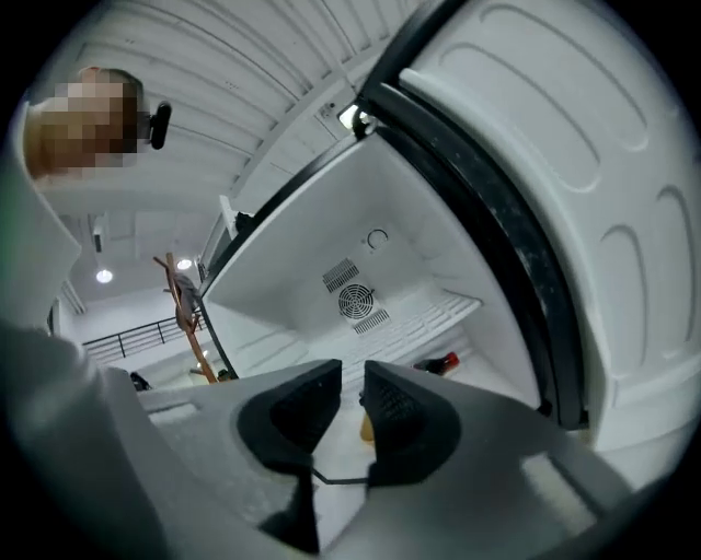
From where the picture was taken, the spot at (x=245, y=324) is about 295mm away.
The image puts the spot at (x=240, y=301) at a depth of 303mm.
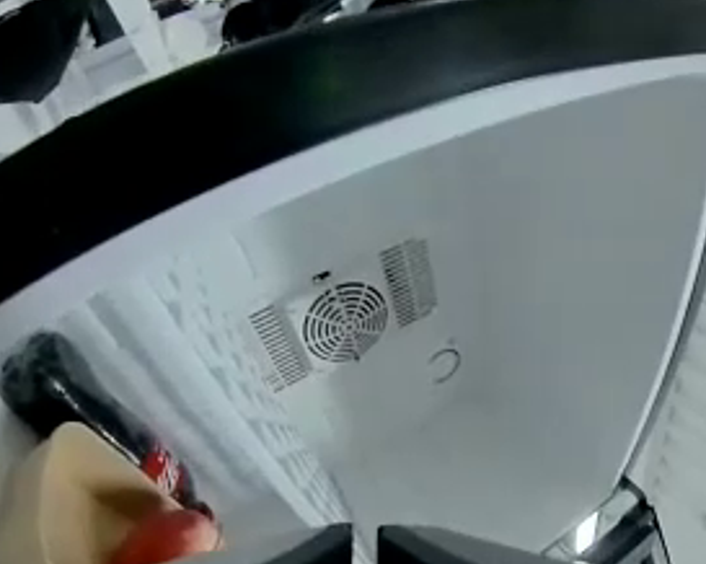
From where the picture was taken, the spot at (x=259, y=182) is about 79mm away.
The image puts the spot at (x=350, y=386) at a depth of 393mm.
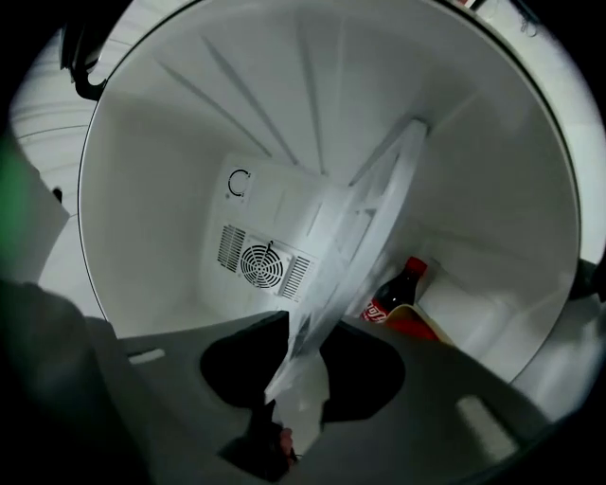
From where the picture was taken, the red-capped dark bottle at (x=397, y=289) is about 183mm away.
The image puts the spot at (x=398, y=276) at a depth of 195mm.
